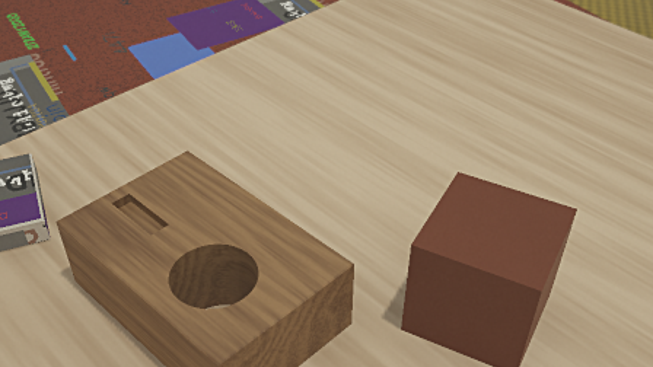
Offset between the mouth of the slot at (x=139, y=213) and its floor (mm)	4 millimetres
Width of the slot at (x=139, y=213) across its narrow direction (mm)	7 millimetres
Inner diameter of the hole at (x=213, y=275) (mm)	28 millimetres
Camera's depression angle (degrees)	39 deg
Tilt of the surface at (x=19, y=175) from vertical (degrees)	90 deg
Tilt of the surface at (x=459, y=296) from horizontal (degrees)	90 deg
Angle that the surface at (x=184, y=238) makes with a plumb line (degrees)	90 deg
